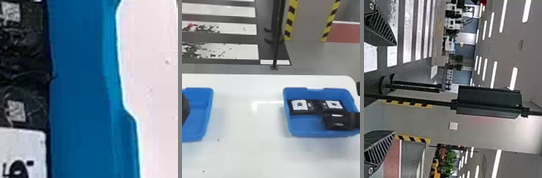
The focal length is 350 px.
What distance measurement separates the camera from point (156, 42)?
1.317 feet

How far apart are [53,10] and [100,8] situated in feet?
0.143

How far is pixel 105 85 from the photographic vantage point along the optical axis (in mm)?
244

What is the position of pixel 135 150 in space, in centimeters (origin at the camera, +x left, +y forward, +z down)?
(-2.9, 23.8, 4.0)

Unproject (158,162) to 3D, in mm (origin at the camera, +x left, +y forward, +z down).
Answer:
(-66, 367, 74)

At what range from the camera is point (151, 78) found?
1.261 ft

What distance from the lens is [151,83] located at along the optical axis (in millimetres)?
383

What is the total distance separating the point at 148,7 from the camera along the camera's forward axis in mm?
403

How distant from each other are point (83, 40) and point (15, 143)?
91 mm

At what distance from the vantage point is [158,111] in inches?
15.00

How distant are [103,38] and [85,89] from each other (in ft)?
0.125

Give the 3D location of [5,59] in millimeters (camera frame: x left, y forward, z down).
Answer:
(59, 239, -21)

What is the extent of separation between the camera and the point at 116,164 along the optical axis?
0.764ft

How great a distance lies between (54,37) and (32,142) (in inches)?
3.43

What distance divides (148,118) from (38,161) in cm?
16.3

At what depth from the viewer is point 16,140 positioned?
222 millimetres

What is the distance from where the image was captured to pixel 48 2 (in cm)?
27.9
